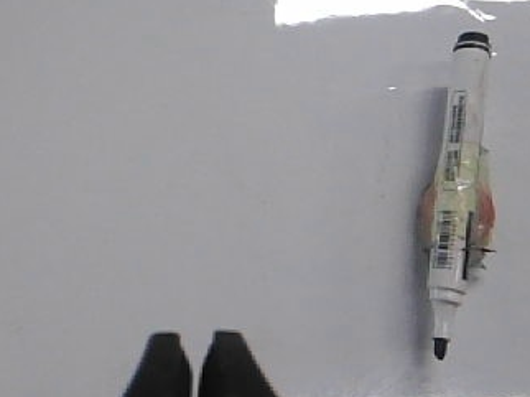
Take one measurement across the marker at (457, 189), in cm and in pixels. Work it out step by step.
Real size ≈ 11.4 cm
Endpoints: (457, 38), (457, 307)
Apparent size = 307 - 38 = 269 px
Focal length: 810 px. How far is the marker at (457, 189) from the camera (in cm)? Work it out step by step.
Depth = focal length * real size / apparent size = 810 * 11.4 / 269 = 34.3 cm
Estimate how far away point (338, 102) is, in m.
0.365
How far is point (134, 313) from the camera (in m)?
0.333
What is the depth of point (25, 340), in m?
0.330
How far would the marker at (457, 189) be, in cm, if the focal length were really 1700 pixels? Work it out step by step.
Depth = focal length * real size / apparent size = 1700 * 11.4 / 269 = 72.0 cm
